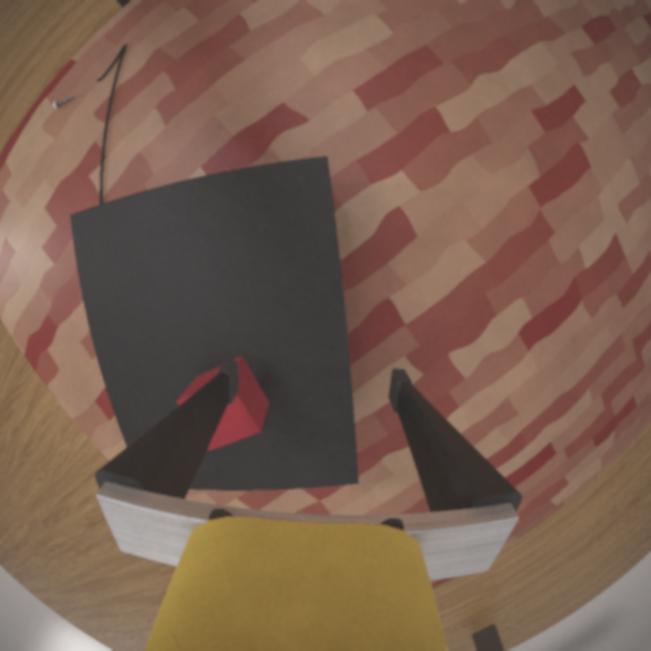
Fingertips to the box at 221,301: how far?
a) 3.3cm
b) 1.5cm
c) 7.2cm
c
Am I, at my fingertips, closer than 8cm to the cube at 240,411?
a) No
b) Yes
b
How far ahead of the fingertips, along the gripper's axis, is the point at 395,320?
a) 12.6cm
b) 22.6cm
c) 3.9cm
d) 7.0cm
a
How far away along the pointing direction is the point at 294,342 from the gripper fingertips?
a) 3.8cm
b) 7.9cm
a
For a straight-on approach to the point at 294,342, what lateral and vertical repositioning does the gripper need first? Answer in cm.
left 1.2cm / up 0.6cm
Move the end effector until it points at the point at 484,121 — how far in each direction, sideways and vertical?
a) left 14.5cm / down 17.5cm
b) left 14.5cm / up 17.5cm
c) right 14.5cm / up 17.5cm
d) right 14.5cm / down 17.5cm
c
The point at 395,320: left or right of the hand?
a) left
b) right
b
